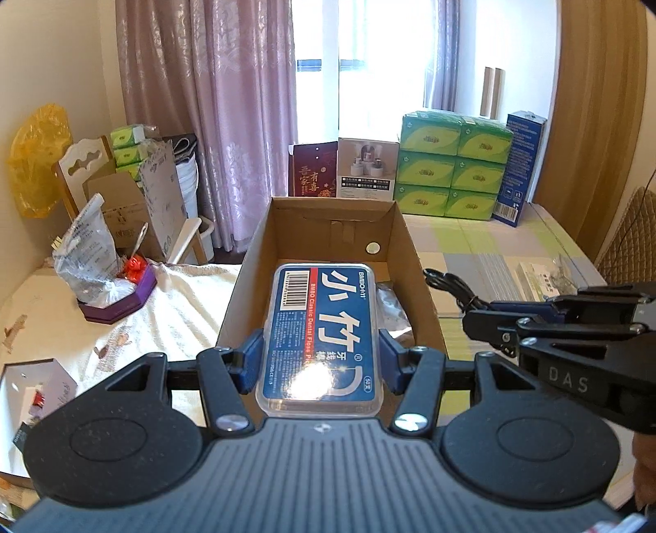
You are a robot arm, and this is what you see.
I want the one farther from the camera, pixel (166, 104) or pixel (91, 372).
Pixel (166, 104) is farther.
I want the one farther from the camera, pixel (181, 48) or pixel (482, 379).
Pixel (181, 48) is farther.
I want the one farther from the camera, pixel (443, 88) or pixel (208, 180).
Pixel (208, 180) is farther.
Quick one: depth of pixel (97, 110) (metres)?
Roughly 1.27 m.
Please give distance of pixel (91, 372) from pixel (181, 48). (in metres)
1.48 m or so.
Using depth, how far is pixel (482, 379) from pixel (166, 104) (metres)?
About 1.84 m.
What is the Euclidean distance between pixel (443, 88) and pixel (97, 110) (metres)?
I get 1.93 m.
